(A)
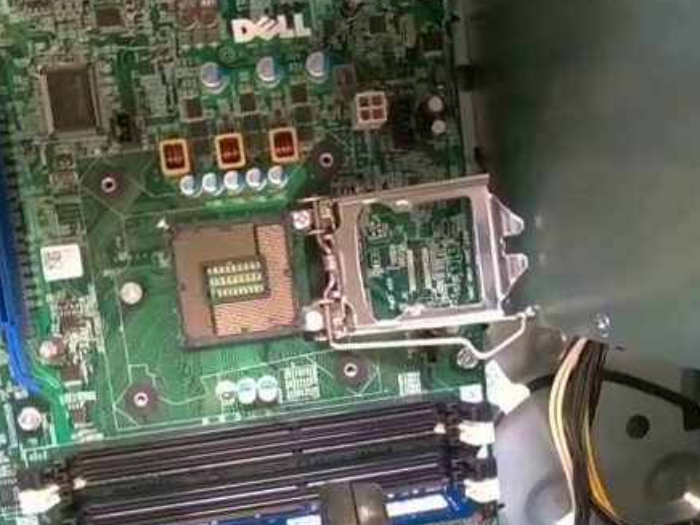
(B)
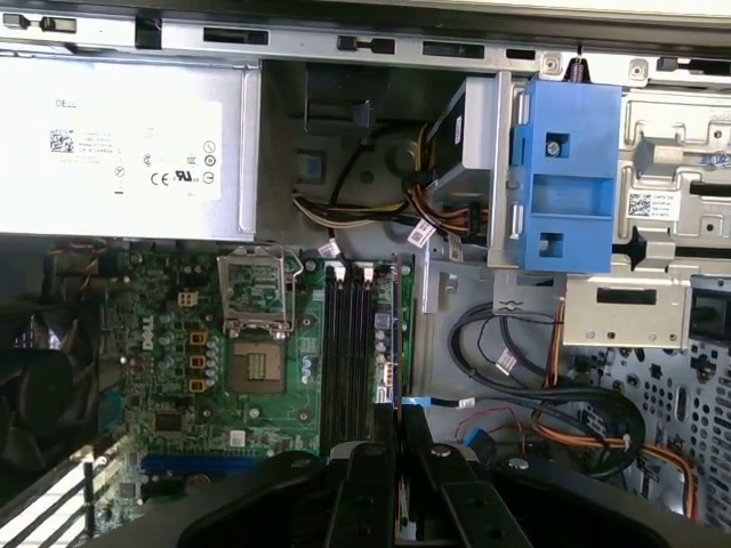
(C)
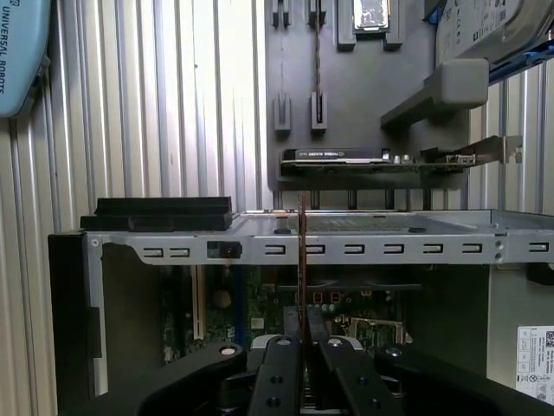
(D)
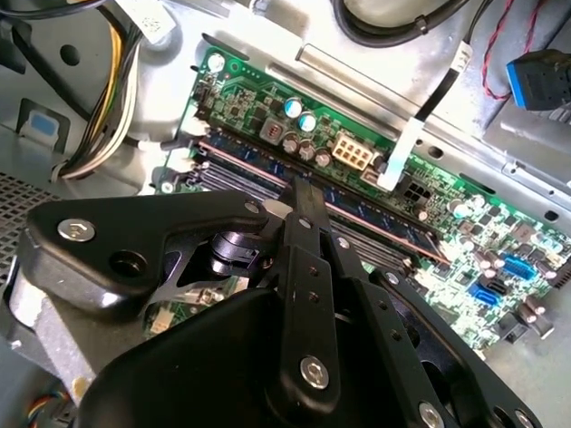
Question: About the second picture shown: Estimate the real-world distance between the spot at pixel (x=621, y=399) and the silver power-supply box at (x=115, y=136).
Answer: 33.4 centimeters

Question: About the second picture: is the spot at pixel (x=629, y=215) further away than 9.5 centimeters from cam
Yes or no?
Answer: Yes

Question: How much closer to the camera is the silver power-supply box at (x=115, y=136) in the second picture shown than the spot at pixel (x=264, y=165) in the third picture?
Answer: 15.7 centimeters

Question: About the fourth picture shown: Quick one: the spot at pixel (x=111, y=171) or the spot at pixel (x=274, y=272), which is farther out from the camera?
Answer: The spot at pixel (x=111, y=171)

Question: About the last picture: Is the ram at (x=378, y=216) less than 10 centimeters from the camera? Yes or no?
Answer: No

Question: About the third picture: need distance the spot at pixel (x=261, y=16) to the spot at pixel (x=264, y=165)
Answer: 15.0 centimeters

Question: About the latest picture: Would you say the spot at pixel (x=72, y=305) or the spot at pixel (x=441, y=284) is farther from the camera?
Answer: The spot at pixel (x=441, y=284)

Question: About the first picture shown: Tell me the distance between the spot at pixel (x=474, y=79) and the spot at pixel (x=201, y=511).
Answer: 18.3 centimeters

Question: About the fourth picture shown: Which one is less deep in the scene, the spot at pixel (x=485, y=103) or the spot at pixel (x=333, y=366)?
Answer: The spot at pixel (x=333, y=366)

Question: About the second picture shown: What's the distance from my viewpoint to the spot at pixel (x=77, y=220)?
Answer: 19.9 centimeters

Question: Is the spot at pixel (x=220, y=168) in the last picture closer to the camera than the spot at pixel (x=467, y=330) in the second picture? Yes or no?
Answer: Yes

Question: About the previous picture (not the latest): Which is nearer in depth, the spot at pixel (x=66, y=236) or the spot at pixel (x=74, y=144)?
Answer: The spot at pixel (x=66, y=236)

